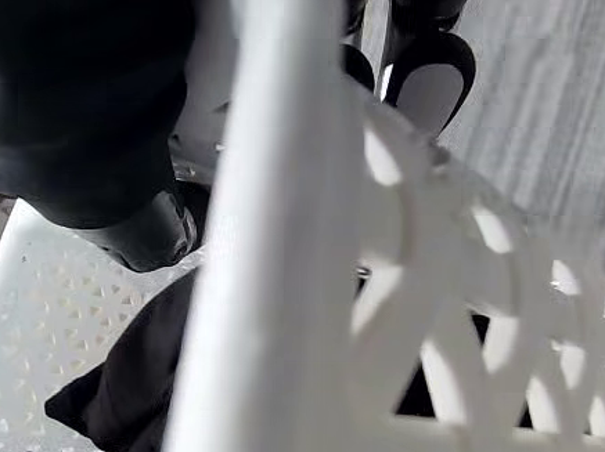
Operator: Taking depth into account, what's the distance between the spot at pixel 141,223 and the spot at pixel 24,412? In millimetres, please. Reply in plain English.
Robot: roughly 191mm
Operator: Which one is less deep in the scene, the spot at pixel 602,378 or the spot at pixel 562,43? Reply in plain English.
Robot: Should be the spot at pixel 602,378.
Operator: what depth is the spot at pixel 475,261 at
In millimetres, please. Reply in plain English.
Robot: Roughly 74mm.
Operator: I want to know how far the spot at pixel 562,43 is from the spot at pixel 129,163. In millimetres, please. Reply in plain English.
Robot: Approximately 969mm.
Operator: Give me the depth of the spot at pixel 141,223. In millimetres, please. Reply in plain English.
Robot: 75mm or so.
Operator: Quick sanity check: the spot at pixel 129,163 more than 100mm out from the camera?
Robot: no
